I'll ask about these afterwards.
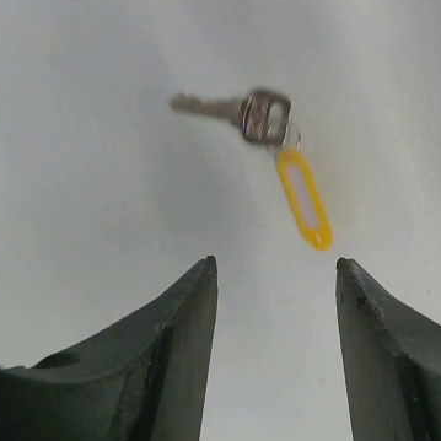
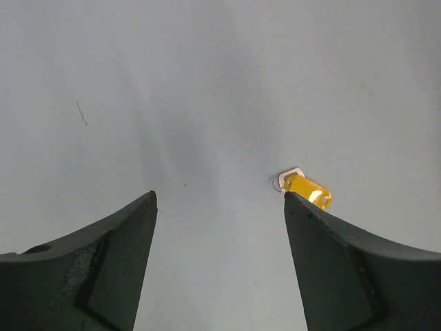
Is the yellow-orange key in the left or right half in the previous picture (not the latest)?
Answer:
right
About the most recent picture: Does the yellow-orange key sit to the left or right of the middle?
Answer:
right
